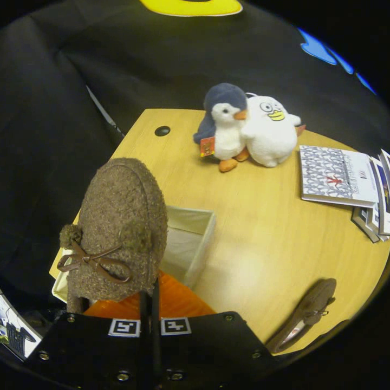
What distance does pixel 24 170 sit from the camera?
479mm

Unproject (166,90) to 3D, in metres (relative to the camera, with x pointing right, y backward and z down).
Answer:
(-0.080, -0.592, -0.482)

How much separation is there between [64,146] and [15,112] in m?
0.328

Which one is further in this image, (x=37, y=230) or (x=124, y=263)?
(x=37, y=230)

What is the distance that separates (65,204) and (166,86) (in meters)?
0.803

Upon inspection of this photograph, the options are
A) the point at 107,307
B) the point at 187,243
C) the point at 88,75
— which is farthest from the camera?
the point at 88,75

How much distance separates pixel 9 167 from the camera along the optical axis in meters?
0.407

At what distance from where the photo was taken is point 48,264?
67.7 centimetres

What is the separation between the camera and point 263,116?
1.227 feet

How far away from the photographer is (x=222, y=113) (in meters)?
0.349

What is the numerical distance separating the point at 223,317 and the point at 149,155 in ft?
1.914

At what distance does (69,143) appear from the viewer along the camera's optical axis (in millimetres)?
653

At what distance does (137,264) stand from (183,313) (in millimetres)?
45

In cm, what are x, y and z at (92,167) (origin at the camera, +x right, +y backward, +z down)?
(-54.3, -82.9, -17.4)

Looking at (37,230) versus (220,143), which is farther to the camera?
(37,230)

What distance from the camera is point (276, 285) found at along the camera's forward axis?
1.055 ft

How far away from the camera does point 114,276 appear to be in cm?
9.1

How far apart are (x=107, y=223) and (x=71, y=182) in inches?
33.10

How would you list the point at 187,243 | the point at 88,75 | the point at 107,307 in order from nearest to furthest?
the point at 107,307
the point at 187,243
the point at 88,75

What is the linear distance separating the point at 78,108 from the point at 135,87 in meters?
0.305

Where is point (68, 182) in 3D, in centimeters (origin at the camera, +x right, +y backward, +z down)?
(-61.7, -71.7, -7.8)

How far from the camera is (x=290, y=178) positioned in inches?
18.10

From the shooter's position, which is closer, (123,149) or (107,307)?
(107,307)
